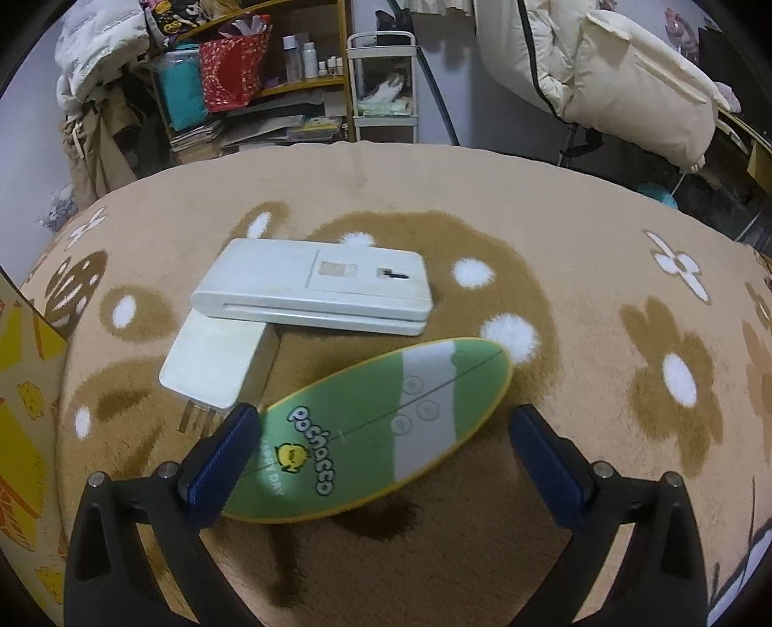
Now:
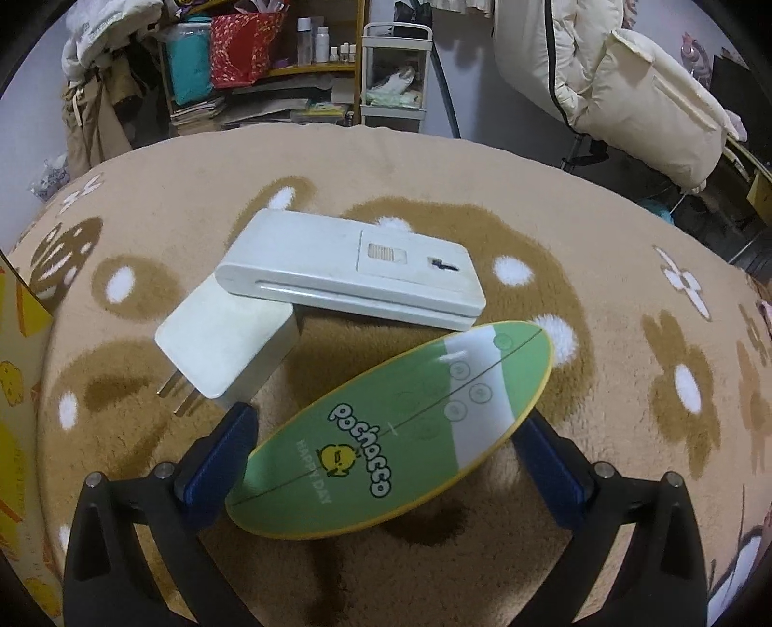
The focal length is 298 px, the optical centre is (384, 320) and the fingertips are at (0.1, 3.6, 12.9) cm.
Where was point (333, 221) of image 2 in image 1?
[293, 244]
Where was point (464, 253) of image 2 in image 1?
[418, 260]
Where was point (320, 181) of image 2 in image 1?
[293, 203]
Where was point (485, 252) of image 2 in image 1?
[444, 256]
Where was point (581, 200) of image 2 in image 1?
[563, 193]
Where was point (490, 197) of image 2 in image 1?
[454, 201]
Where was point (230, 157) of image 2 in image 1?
[216, 187]
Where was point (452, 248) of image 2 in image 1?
[406, 257]
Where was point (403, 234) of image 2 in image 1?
[360, 248]
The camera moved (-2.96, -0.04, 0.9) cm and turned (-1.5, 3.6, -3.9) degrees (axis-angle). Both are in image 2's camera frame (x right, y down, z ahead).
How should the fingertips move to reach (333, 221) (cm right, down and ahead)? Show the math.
Match in image 1: (293, 244)
Lens distortion: small
Corrected for the turn = (293, 244) rotated by (1.5, -3.6, 3.9) degrees = (277, 227)
Parallax in x = 277 - 333 = -56 px
Pixels from centre = 277 - 384 = -107 px
Depth = (focal length * move right - pixels from centre * move ahead) / parallax = (298 * (-2.96) - (-107) * 0.9) / (-56) = (-882.08 - (-96.3)) / (-56) = -785.78 / (-56) = 14.0 cm
Right of the camera ≈ -2.5 cm
Down from the camera ≈ -4.9 cm
Offset = (right, down, depth) - fingertips = (-2.5, -4.9, 14.0) - (0.1, 3.6, 12.9) = (-2.6, -8.5, 1.1) cm
If I closed now, would that point be between the fingertips? no
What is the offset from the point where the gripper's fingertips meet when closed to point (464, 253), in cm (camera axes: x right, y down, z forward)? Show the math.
Match in image 1: (418, 260)
Lens distortion: small
Corrected for the turn = (418, 260) rotated by (1.5, -3.6, 3.9) degrees = (404, 254)
Parallax in x = 404 - 464 = -60 px
Pixels from centre = 404 - 384 = 20 px
Depth = (focal length * move right - pixels from centre * move ahead) / parallax = (298 * (-2.96) - 20 * 0.9) / (-60) = (-882.08 - 18) / (-60) = -900.08 / (-60) = 15.0 cm
Right of the camera ≈ 4.2 cm
Down from the camera ≈ -3.5 cm
Offset = (right, down, depth) - fingertips = (4.2, -3.5, 15.0) - (0.1, 3.6, 12.9) = (4.1, -7.1, 2.1) cm
If I closed now, would that point be between the fingertips? no
